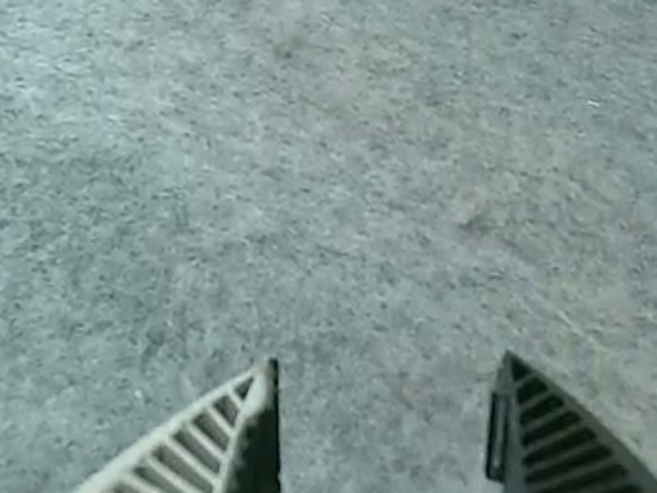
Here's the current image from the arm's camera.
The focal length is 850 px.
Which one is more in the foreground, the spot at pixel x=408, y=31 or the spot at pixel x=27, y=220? spot at pixel x=27, y=220
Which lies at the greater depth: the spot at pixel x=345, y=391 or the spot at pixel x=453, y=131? spot at pixel x=453, y=131
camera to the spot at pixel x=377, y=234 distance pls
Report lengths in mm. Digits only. 248
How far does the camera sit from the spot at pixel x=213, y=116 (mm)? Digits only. 265
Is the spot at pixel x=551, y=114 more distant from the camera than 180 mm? Yes
